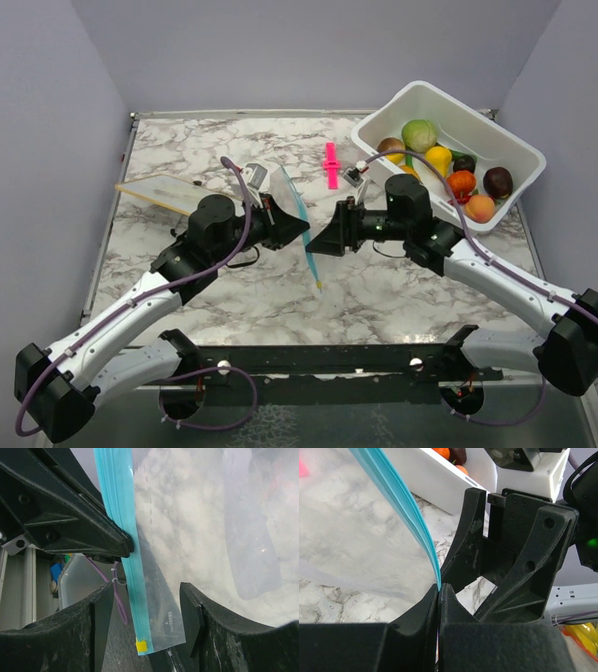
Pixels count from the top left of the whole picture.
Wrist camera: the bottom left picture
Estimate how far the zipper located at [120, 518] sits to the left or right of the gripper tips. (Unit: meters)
Left 0.013 meters.
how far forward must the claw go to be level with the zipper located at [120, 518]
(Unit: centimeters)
1.1 centimeters.
